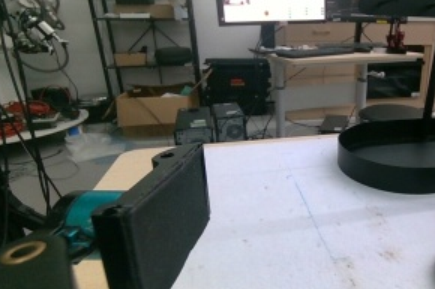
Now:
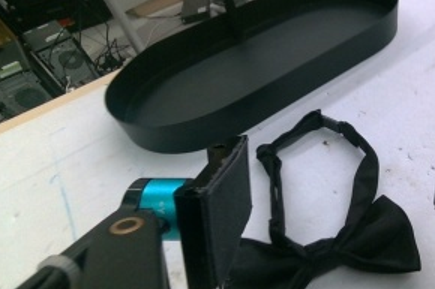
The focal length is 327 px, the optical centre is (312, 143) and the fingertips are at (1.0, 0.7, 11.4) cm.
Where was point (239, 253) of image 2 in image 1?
out of view
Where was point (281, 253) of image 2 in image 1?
out of view
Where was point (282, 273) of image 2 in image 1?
out of view
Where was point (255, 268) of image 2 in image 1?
out of view
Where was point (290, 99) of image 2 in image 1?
out of view
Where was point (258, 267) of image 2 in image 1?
out of view
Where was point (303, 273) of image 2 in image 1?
out of view
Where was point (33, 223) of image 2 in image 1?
[279, 195]
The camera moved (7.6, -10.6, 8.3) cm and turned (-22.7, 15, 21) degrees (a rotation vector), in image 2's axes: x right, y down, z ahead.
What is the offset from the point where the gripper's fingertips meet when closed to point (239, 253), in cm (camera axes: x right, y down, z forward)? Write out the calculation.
Same point in image 1: out of view, so can't triangulate
Estimated depth ≈ 17.6 cm
Right of the camera = (x - centre x) · depth / focal length = (239 - 312) · 17.6 / 327 = -3.9 cm
Down from the camera = (y - centre y) · depth / focal length = (253 - 143) · 17.6 / 327 = 5.9 cm
From the fingertips = (right, down, depth) - fingertips = (-3.9, 5.9, 17.6) - (1.0, 0.7, 11.4) = (-4.9, 5.2, 6.2) cm
Between the fingers? no
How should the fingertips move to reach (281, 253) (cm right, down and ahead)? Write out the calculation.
Same point in image 1: out of view, so can't triangulate
Estimated depth ≈ 17.2 cm
Right of the camera = (x - centre x) · depth / focal length = (281 - 312) · 17.2 / 327 = -1.6 cm
Down from the camera = (y - centre y) · depth / focal length = (253 - 143) · 17.2 / 327 = 5.8 cm
From the fingertips = (right, down, depth) - fingertips = (-1.6, 5.8, 17.2) - (1.0, 0.7, 11.4) = (-2.6, 5.1, 5.8) cm
Between the fingers? no
